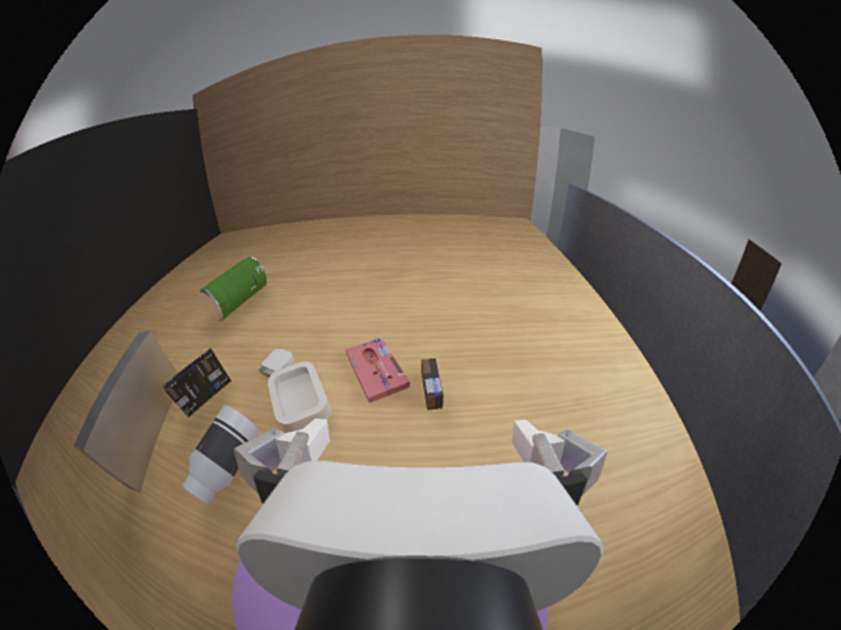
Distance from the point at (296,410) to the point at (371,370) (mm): 93mm
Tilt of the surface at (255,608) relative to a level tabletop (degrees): 13°
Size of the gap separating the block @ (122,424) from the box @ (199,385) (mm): 37mm
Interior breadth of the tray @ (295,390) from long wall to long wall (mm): 41mm
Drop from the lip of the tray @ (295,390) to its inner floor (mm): 11mm
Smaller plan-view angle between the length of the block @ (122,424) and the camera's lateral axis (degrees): 81°
